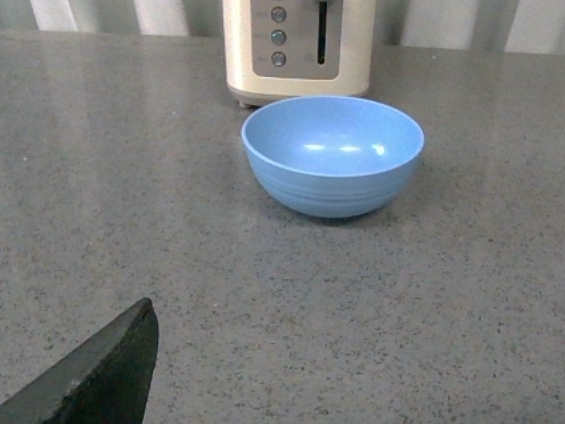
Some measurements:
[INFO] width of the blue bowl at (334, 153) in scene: 11.7 cm
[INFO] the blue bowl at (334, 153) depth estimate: 45.4 cm
